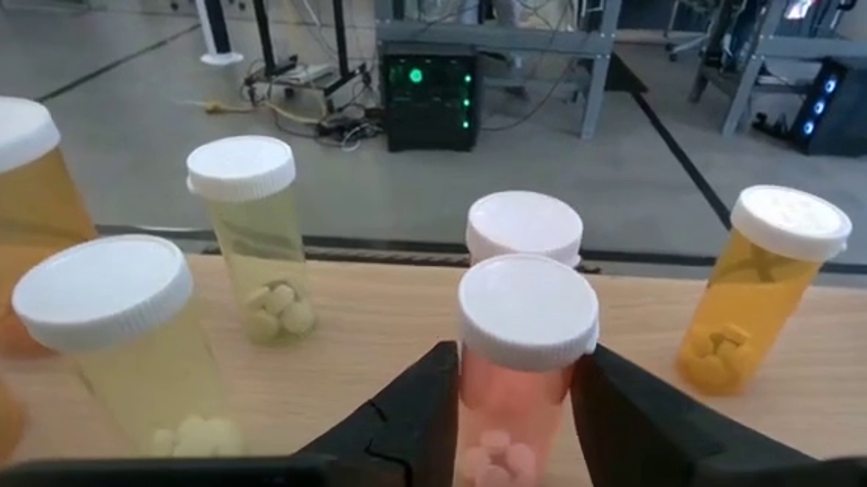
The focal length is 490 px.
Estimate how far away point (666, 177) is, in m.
2.414
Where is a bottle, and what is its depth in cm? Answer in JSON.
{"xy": [790, 227], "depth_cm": 12.0}
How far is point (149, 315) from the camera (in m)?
0.085
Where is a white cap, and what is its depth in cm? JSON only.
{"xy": [108, 289], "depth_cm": 8.5}
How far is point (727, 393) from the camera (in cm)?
15.3
